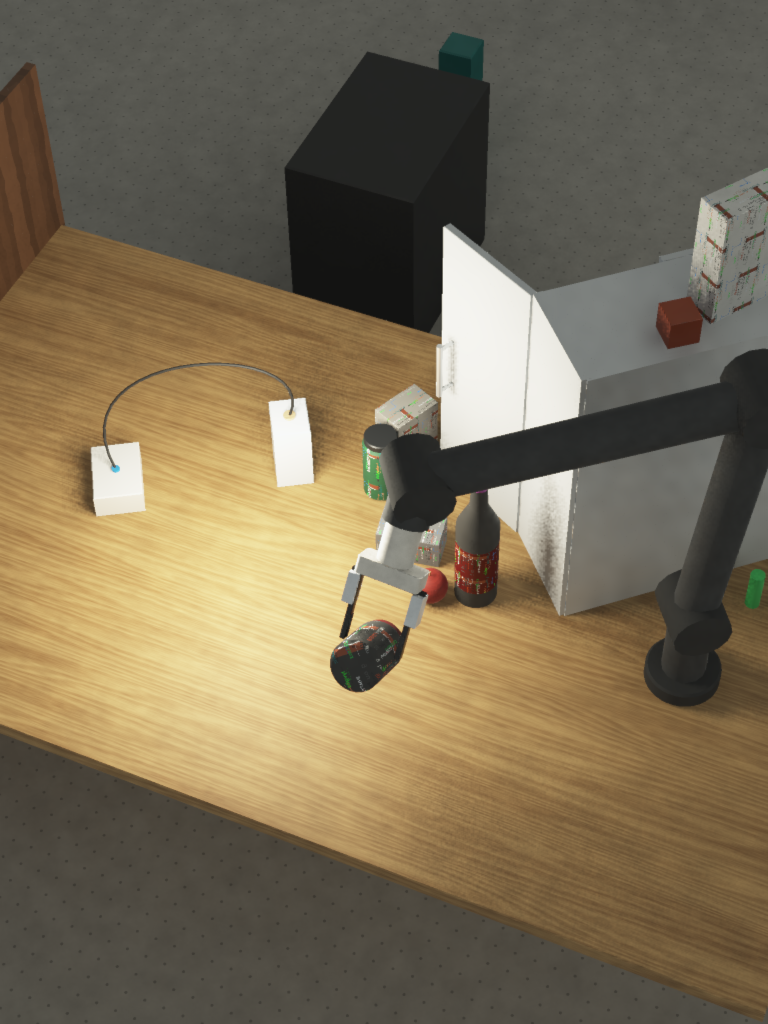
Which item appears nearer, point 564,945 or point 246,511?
point 564,945

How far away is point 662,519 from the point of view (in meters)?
3.266

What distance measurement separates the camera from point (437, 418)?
3.550 metres

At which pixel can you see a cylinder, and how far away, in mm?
(755,588), 3347 mm

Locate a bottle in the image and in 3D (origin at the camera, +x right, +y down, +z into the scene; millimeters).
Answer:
[477, 552], at (159, 69, 3280)

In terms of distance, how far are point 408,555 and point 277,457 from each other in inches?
24.40

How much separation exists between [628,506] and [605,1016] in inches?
43.04

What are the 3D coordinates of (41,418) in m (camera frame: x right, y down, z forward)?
(-0.657, -0.179, 3.706)

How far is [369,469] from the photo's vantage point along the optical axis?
137.76 inches

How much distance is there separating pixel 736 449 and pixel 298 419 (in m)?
0.954

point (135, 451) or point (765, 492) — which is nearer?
point (765, 492)

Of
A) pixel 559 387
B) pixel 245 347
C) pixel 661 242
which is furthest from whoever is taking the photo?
pixel 661 242

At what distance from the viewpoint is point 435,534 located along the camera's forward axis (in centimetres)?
342.7

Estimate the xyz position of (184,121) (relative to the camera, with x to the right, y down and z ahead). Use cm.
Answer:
(-56.3, -110.3, 545.5)

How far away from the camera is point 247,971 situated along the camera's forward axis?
377.0 cm

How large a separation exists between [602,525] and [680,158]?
2.369 m

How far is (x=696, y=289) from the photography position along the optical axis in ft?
9.838

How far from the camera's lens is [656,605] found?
339.8 cm

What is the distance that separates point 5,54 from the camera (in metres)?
5.665
